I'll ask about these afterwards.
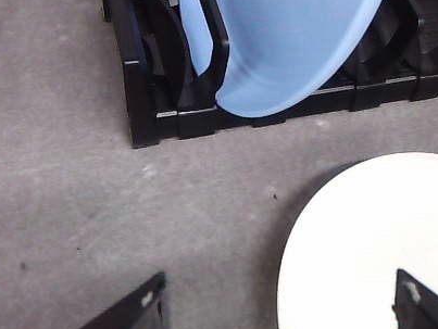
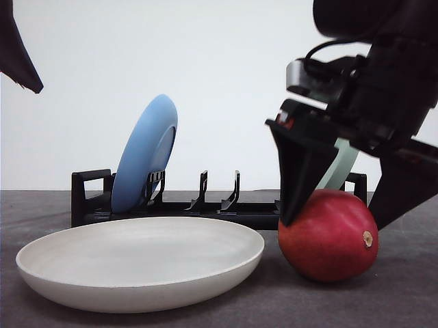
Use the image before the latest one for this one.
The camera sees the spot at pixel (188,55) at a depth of 33.0 centimeters.
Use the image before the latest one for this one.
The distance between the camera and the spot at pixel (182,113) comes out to 31.2 centimeters.
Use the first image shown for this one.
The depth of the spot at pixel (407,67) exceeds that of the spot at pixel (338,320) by 7.5 centimeters.
